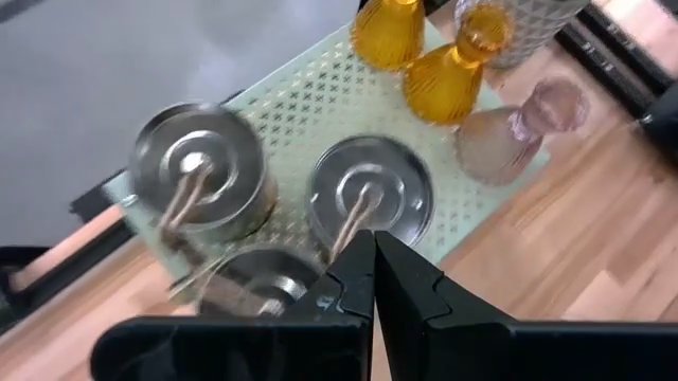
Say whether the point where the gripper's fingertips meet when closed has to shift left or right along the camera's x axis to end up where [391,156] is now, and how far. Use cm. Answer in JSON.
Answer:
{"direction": "right", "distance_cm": 2.0}

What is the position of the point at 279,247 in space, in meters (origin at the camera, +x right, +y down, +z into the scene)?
(-0.034, 0.029, 0.185)

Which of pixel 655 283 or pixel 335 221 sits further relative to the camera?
pixel 655 283

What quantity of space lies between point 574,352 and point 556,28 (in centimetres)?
46.1

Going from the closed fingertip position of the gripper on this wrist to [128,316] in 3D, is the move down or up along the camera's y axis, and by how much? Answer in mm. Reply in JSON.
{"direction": "down", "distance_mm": 116}

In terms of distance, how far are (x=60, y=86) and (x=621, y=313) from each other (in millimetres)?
1695

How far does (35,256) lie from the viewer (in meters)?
0.385

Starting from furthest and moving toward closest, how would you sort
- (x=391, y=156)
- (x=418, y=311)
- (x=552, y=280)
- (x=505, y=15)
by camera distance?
(x=552, y=280)
(x=505, y=15)
(x=391, y=156)
(x=418, y=311)

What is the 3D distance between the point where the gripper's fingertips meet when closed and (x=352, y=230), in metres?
0.079

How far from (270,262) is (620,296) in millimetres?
475

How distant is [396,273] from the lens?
77 millimetres

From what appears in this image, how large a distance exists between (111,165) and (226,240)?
1.210 metres

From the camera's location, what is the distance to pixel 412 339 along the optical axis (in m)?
0.067

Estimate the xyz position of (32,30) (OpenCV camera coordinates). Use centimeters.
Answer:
(-116.1, -61.6, 127.7)

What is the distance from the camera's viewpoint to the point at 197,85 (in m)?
1.301

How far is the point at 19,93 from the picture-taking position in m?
1.222

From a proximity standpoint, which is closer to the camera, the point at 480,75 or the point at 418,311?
the point at 418,311

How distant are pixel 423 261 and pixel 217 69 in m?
1.426

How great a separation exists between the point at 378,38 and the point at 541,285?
35.6 cm

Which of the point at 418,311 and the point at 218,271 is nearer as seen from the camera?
the point at 418,311

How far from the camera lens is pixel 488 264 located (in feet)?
1.392

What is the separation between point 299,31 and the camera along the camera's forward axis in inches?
54.89

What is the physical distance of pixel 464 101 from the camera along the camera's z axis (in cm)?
28.7

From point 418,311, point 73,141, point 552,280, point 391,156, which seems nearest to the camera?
point 418,311

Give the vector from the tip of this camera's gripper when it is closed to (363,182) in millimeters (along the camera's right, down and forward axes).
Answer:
(3, -26, 89)

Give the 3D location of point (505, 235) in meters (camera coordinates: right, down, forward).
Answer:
(0.209, 0.053, 0.434)

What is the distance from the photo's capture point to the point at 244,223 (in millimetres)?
233
